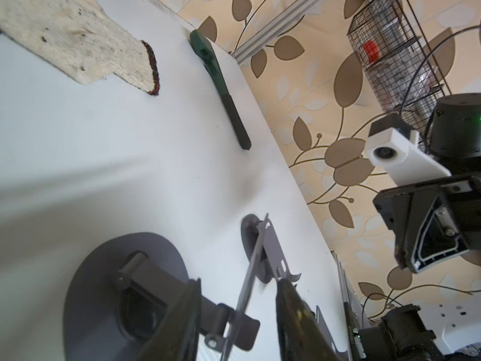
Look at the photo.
Prompt: From the wrist camera, does the dark green pipe wrench at (200,44) show up left or right of the gripper?
Response: Left.

Prompt: How far ahead of the fingertips is the dark green pipe wrench at (200,44), measured along the gripper's pointing direction? Measure in centimeters.
Response: About 37.8 centimetres.

Prompt: From what the wrist cam shows, up or down to be dead-on the dark green pipe wrench at (200,44)?
Response: Up.

